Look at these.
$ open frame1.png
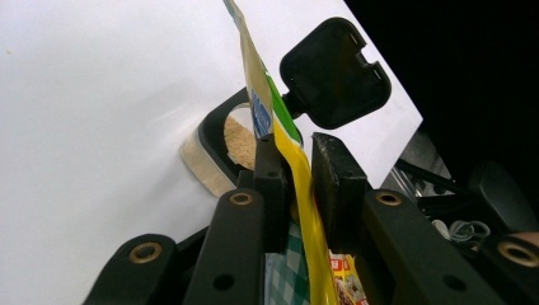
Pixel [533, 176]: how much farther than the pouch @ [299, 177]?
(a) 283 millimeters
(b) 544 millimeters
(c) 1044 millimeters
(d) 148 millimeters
c

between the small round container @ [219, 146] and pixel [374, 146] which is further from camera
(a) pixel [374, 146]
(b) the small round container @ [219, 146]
a

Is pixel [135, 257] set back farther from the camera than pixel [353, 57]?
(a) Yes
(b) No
b

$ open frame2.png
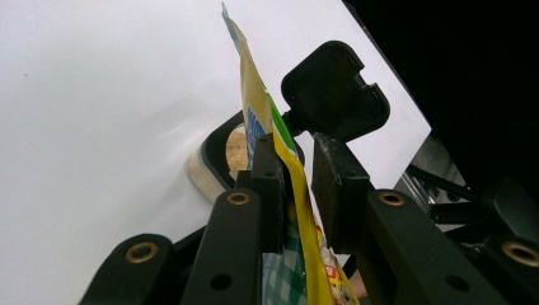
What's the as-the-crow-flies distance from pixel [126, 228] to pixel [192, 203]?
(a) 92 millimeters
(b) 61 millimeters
b

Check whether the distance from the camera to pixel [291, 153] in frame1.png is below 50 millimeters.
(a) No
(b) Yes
a

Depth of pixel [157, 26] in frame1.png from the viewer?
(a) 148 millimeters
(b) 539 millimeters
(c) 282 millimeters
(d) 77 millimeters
c

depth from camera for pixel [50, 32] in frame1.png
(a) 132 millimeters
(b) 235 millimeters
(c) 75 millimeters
b

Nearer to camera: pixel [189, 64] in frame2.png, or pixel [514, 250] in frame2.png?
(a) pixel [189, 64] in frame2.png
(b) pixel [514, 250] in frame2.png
b

